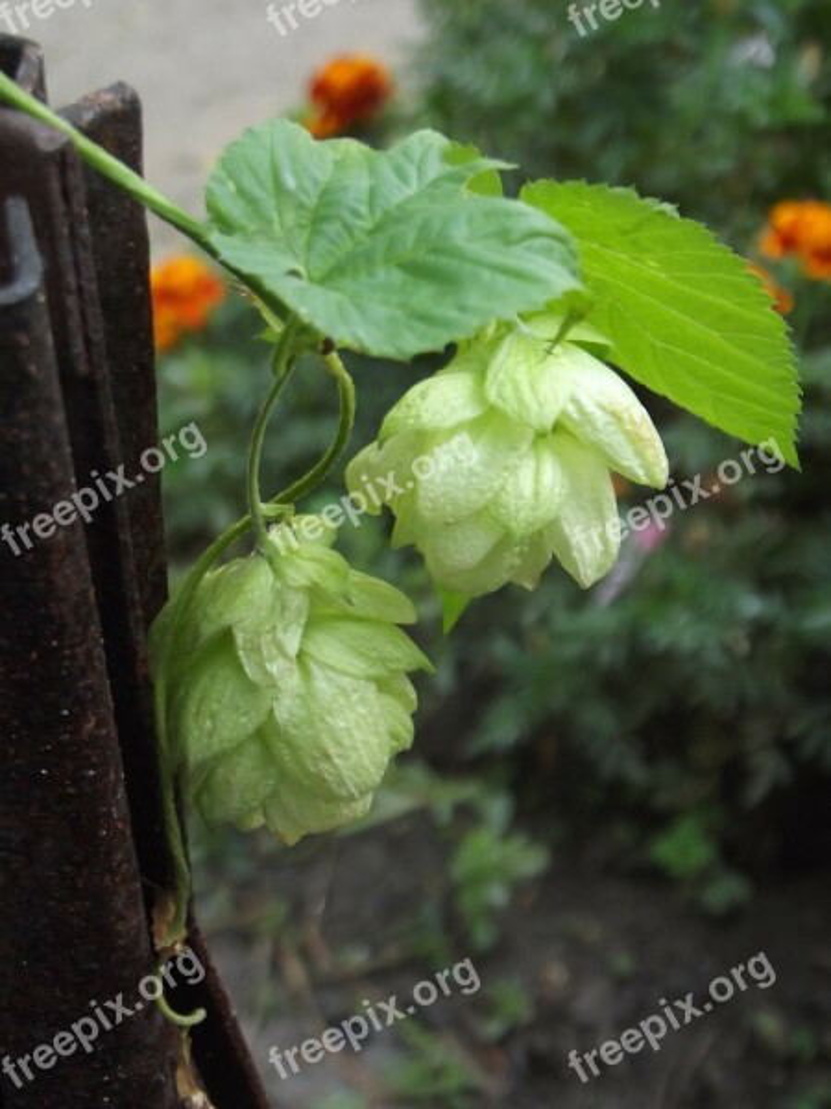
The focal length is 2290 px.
Q: what length is the serrated leaf at (x=385, y=239)
Tell me briefly.
A: I'd guess 43 mm.
Q: Give your best guess for how wide the hop cone at (x=289, y=686) is. Tell me briefly.
A: I'd put it at 33 mm.
Q: Which is farther from the spot the photo was taken from, the green stem at (x=263, y=426) or the orange marigold flower at (x=181, y=298)? Tell me briefly.
A: The orange marigold flower is more distant.
Q: How wide is the green hop cone at (x=514, y=461) where the fingers would close on it? Tell me briefly.
A: I'd put it at 32 mm.
Q: What's the spatial distance between the green hop cone at (x=514, y=461) and the green stem at (x=263, y=426)? Tell me briefly.
A: Around 30 mm, point to point.
